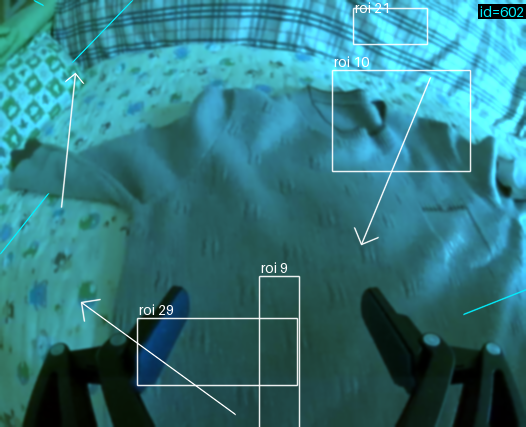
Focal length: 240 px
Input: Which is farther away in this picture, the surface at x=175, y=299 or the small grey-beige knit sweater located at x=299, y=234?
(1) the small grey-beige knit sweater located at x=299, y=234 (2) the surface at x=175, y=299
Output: (1)
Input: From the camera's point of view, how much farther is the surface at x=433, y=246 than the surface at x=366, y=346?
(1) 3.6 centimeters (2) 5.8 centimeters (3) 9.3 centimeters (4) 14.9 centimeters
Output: (2)
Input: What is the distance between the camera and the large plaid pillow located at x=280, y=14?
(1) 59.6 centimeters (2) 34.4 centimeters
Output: (2)
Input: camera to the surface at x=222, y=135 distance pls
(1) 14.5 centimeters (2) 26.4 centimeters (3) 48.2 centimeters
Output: (2)
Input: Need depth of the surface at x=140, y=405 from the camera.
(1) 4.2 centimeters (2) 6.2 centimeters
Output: (1)
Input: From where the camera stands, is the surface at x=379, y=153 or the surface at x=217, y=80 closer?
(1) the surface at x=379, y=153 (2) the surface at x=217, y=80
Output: (1)
